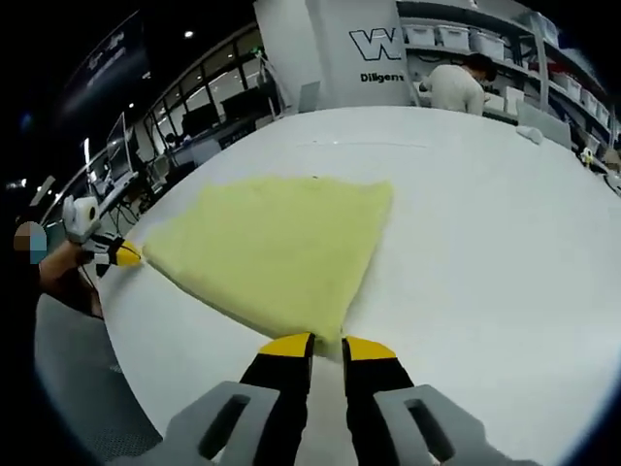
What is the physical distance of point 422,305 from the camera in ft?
0.44

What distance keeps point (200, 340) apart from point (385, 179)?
294mm

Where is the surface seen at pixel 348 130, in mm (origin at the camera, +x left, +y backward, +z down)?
(-78, -515, -319)

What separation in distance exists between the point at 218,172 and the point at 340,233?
0.35m

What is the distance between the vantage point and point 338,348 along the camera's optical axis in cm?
11.4

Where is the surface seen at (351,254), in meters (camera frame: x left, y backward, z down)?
(-0.025, -0.164, 0.010)

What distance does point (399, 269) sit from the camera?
0.16m

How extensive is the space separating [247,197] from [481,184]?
368 mm

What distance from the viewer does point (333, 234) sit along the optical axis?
0.602ft

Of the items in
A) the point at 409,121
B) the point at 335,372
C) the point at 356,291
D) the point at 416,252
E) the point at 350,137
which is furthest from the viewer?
the point at 409,121

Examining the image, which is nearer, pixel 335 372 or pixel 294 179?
pixel 335 372

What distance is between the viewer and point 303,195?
0.774 ft

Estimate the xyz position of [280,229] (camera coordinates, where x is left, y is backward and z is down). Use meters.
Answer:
(0.039, -0.196, -0.013)

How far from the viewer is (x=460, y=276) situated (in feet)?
0.48

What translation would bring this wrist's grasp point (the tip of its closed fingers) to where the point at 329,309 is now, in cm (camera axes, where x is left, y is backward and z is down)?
(0.6, -0.3, -1.2)

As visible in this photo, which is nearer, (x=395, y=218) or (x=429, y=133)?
(x=395, y=218)

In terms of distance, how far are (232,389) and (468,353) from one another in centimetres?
14.3

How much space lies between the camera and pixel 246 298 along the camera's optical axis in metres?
0.14

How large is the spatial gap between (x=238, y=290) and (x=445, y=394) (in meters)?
0.17

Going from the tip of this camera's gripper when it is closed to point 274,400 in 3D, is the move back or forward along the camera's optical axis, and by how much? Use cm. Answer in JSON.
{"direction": "back", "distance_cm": 7.7}

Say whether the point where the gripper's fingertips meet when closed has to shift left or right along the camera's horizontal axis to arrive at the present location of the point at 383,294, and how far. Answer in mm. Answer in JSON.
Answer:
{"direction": "right", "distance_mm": 36}

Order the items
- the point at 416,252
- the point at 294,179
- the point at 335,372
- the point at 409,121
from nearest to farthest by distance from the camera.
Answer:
1. the point at 335,372
2. the point at 416,252
3. the point at 294,179
4. the point at 409,121

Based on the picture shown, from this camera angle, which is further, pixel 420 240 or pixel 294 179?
pixel 294 179

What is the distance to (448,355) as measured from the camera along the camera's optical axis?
0.335 feet

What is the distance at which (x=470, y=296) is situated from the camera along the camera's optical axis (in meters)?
0.13

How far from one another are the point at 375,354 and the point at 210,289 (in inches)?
5.60

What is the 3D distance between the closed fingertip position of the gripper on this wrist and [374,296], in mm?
37
